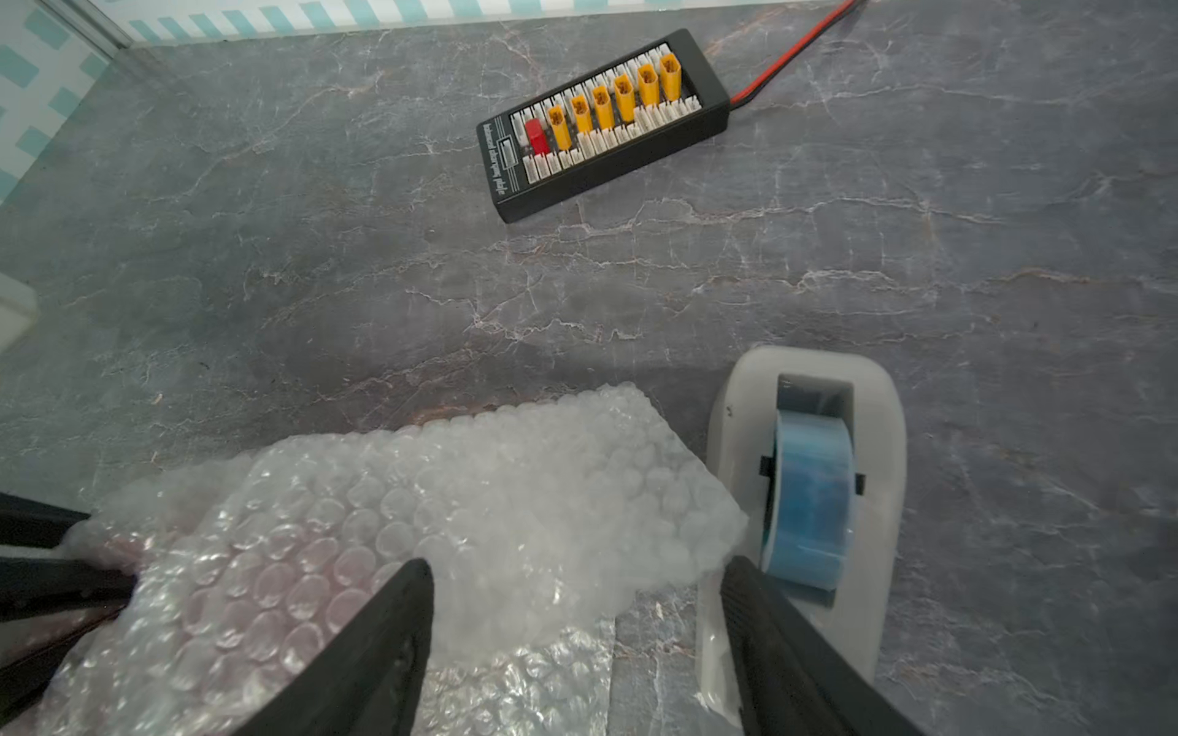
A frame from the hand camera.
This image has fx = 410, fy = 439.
How long is the black connector board seen at (x=644, y=105), as best you can tell? Round it. Reply in plain English. Answer: 14 centimeters.
How much distance separates the camera from the black connector board seen at (x=644, y=105)? Round it. Reply in plain English. Answer: The black connector board seen at (x=644, y=105) sits about 25 centimeters away.
